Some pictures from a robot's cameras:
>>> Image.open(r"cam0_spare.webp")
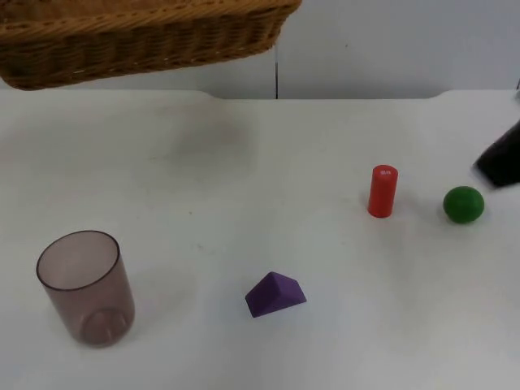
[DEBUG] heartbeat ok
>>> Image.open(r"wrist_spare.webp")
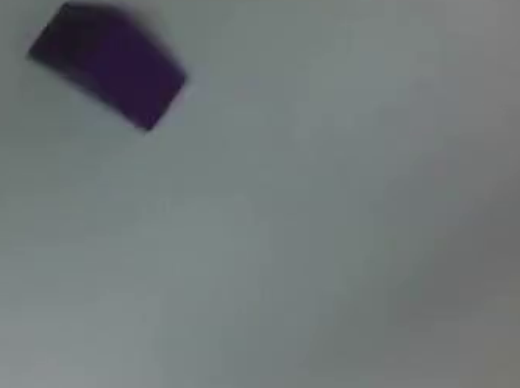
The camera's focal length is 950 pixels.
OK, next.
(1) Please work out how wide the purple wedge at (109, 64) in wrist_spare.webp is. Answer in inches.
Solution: About 1.3 inches
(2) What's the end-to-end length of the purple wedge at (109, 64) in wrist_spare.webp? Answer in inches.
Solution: About 2.3 inches
